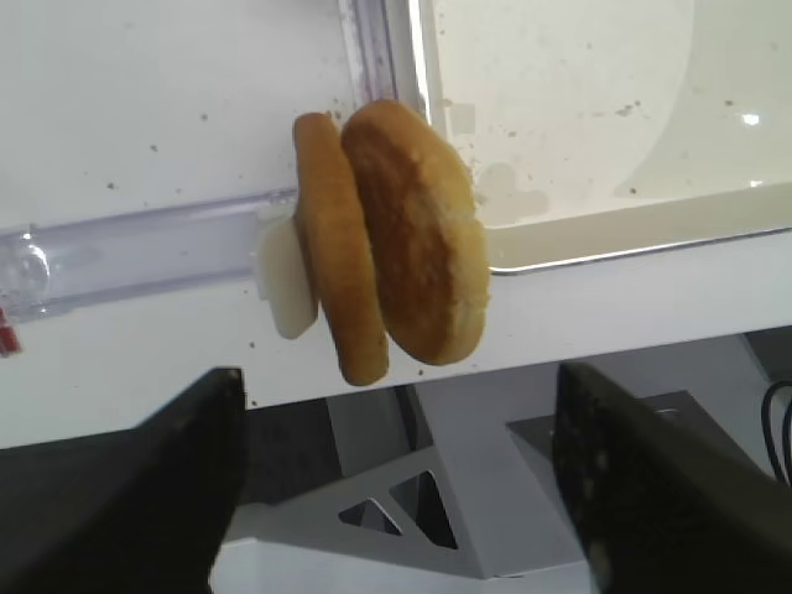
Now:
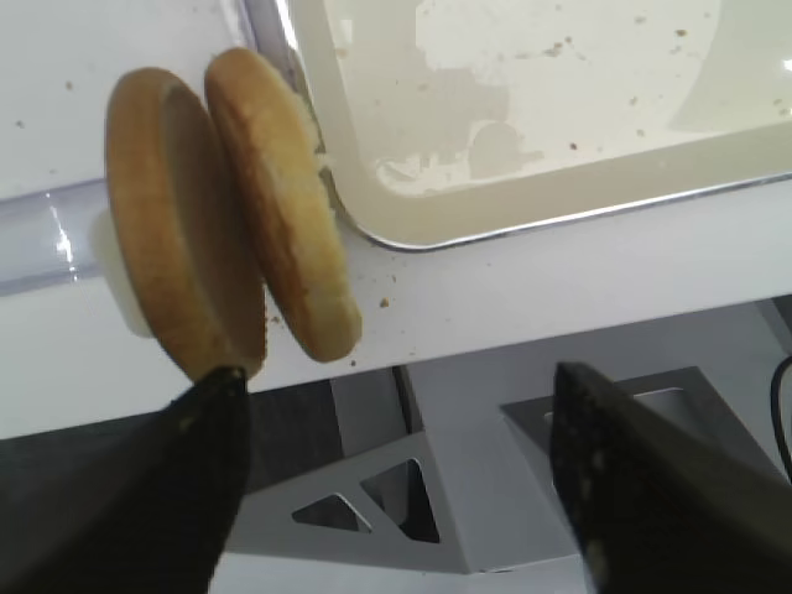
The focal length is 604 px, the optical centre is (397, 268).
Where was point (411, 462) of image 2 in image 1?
[425, 473]
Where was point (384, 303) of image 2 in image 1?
hidden
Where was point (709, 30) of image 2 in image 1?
[751, 101]
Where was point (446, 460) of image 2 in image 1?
[457, 473]
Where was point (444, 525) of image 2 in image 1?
[460, 532]
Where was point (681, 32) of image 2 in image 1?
[728, 103]
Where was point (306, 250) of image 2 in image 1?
[463, 270]
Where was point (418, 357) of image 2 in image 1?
[480, 369]
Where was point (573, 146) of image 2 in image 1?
[633, 191]
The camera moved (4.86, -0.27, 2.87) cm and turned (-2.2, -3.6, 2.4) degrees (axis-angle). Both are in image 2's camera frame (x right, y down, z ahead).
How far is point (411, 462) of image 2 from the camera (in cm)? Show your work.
Match in image 1: (425, 473)
Lens distortion: small
With the camera's turn undone = (425, 473) rotated by (2.2, 3.6, -2.4) degrees = (471, 446)
Shift in x = 471 - 411 = 60 px
Pixels from centre = 471 - 397 = 74 px
Depth = (focal length · move right - pixels from centre · move ahead) / shift = (604 · 4.86 - 74 · 2.87) / 60 = (2935.44 - 212.38) / 60 = 2723.06 / 60 = 45.4 cm
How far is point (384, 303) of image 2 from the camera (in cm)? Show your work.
Match in image 1: hidden, so can't triangulate
Estimated depth ≈ 23.9 cm
